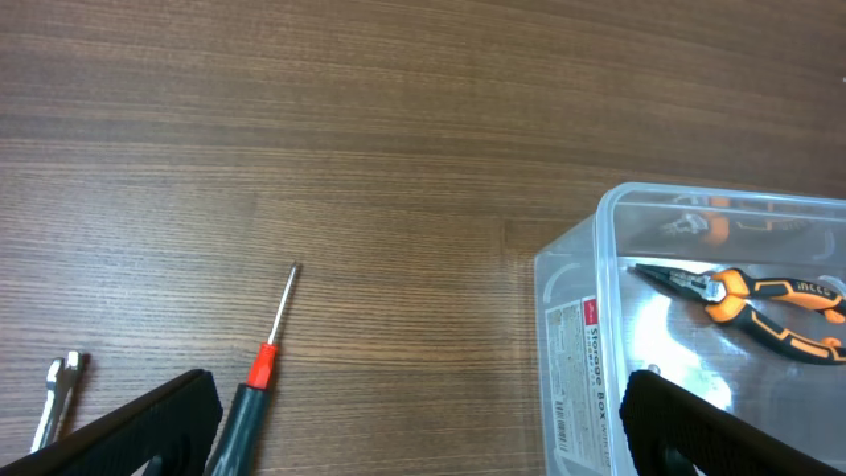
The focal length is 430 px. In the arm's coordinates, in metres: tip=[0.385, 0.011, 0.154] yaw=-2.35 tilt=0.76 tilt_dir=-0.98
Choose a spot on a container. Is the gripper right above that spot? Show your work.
Container: at (617, 329)
Spot straight below the gripper: (368, 373)
Gap right in the image ≈ 0.103 m
Gap up in the image ≈ 0.021 m
Image right, in the arm's axes = (cos(yaw), sin(yaw)) = (cos(-2.35), sin(-2.35)) = (-0.703, -0.711)
Image up, in the arm's axes = (-sin(yaw), cos(yaw)) = (0.711, -0.703)
Move = gap right × image right + gap up × image up = 0.103 × (-0.703, -0.711) + 0.021 × (0.711, -0.703) = (-0.057, -0.088) m
Target = tip + move = (0.385, 0.011) + (-0.057, -0.088) = (0.328, -0.077) m
Distance to move = √((-0.057)² + (-0.088)²) = 0.105 m
Lined up (within 0.02 m)? 0.105 ≥ 0.02, so no
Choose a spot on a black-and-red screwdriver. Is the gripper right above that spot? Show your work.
Black-and-red screwdriver: at (235, 438)
Spot straight below the gripper: (368, 373)
Gap right in the image ≈ -0.067 m
Gap up in the image ≈ -0.032 m
Image right, in the arm's axes = (cos(yaw), sin(yaw)) = (cos(-2.35), sin(-2.35)) = (-0.703, -0.711)
Image up, in the arm's axes = (-sin(yaw), cos(yaw)) = (0.711, -0.703)
Move = gap right × image right + gap up × image up = -0.067 × (-0.703, -0.711) + (-0.032) × (0.711, -0.703) = (0.024, 0.070) m
Target = tip + move = (0.385, 0.011) + (0.024, 0.070) = (0.409, 0.081) m
Distance to move = √(0.024² + 0.070²) = 0.074 m
Lined up (within 0.02 m)? 0.074 ≥ 0.02, so no
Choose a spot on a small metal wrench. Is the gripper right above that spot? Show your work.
Small metal wrench: at (66, 369)
Spot straight below the gripper: (368, 373)
Gap right in the image ≈ -0.157 m
Gap up in the image ≈ 0.001 m
Image right, in the arm's axes = (cos(yaw), sin(yaw)) = (cos(-2.35), sin(-2.35)) = (-0.703, -0.711)
Image up, in the arm's axes = (-sin(yaw), cos(yaw)) = (0.711, -0.703)
Move = gap right × image right + gap up × image up = -0.157 × (-0.703, -0.711) + 0.001 × (0.711, -0.703) = (0.111, 0.111) m
Target = tip + move = (0.385, 0.011) + (0.111, 0.111) = (0.496, 0.122) m
Distance to move = √(0.111² + 0.111²) = 0.157 m
Lined up (within 0.02 m)? 0.157 ≥ 0.02, so no
